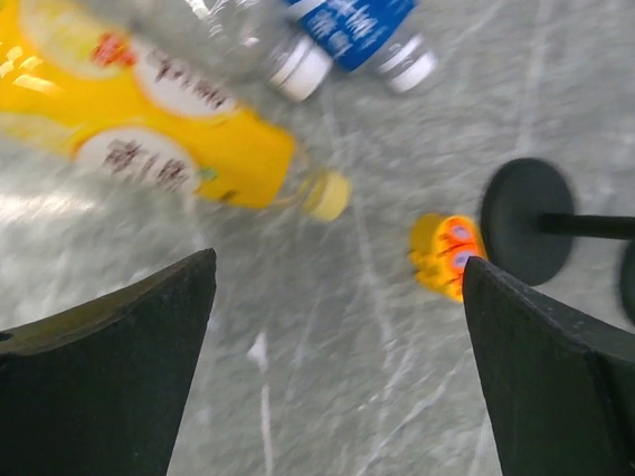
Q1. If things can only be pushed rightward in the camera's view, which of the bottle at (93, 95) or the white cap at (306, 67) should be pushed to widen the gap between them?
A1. the white cap

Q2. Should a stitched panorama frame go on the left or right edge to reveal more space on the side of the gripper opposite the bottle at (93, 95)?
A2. right

